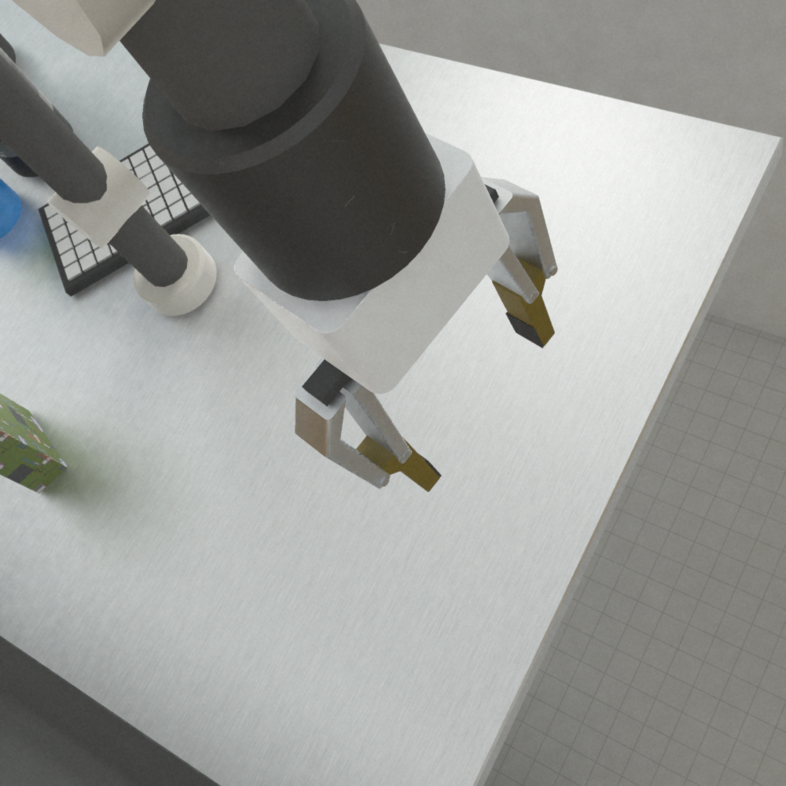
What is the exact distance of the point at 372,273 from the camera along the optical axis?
0.313m

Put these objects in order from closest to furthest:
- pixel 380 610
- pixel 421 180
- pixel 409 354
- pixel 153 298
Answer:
pixel 421 180 → pixel 409 354 → pixel 380 610 → pixel 153 298

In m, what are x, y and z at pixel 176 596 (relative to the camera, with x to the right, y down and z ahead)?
(-0.197, 0.185, 0.883)

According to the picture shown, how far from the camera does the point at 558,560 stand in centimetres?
79.6

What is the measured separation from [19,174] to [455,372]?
0.617 m

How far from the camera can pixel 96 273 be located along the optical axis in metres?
1.047

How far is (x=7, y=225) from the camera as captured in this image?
1.121m

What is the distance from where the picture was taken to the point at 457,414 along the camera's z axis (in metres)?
0.873

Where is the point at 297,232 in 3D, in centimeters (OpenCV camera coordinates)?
(-2.8, -4.8, 28.9)

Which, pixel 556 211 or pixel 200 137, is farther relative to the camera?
pixel 556 211

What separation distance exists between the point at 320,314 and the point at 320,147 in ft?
0.241

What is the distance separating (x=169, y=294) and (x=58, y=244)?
0.185m

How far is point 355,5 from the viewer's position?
274 millimetres

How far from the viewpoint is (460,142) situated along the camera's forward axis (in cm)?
99.0

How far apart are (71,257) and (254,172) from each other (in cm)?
85.9

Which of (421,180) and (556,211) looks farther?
(556,211)

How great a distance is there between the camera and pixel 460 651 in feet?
2.594

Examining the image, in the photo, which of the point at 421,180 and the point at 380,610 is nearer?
the point at 421,180

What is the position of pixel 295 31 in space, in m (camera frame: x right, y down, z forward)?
(-0.026, -0.096, 0.258)

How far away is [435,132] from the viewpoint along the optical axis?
100.5 centimetres

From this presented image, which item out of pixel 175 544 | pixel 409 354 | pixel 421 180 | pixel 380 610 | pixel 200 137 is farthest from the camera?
pixel 175 544

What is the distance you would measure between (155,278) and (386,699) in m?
0.466

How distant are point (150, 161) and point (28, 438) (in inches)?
13.61
